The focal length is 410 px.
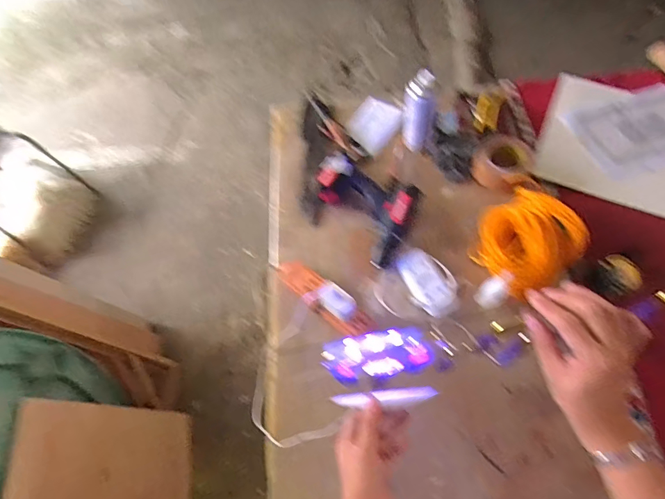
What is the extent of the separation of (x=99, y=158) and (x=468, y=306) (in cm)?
199.6

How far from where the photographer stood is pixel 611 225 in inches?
32.76

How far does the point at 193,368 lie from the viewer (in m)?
1.49

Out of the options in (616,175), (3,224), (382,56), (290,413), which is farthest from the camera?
(382,56)

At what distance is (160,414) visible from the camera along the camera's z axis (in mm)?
1299

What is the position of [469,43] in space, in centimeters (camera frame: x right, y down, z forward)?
(78.5, -117.9, 232.4)

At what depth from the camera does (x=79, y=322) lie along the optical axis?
48.32 inches

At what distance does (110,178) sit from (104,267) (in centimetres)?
55.2

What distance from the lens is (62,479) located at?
0.98 meters

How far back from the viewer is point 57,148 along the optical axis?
2068 millimetres

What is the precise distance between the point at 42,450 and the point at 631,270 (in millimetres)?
1304

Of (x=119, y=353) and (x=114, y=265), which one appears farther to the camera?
(x=114, y=265)

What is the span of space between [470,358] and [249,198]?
1.35 m

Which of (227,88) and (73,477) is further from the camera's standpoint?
(227,88)

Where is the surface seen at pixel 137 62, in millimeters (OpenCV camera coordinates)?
(-1159, -1110, 2451)

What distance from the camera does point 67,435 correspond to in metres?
1.03

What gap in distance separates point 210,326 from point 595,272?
4.193ft

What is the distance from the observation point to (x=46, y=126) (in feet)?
7.12

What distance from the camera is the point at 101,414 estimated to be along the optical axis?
1.13m

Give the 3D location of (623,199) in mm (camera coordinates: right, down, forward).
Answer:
(636, -109, 880)

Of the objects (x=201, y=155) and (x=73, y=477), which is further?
(x=201, y=155)

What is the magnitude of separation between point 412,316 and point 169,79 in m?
2.20

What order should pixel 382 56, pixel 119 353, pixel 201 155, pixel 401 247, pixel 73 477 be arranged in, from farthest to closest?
pixel 382 56 → pixel 201 155 → pixel 119 353 → pixel 73 477 → pixel 401 247
